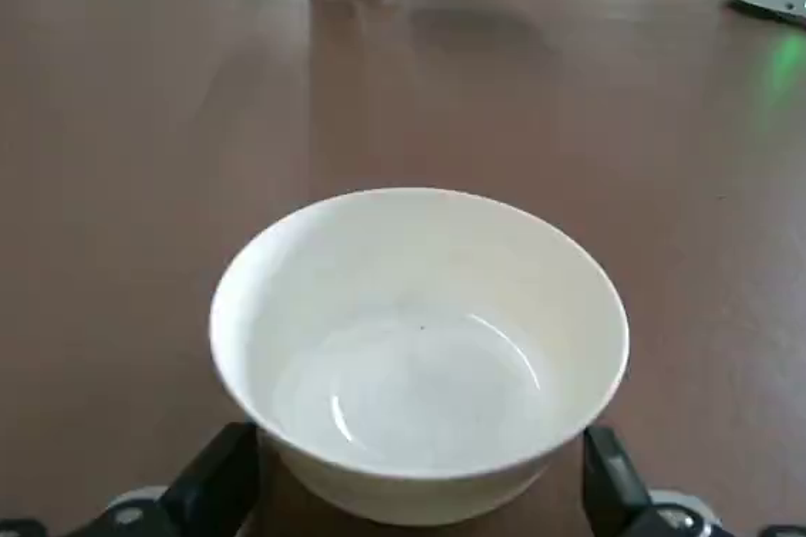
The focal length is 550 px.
Please check if the fingers are aligned to the white bowl seen at 422,347 within 1 inch. True or false?
True.

Estimate how much forward motion is left before the fingertips draw level with the white bowl seen at 422,347. (in inches) Number only.
2.0

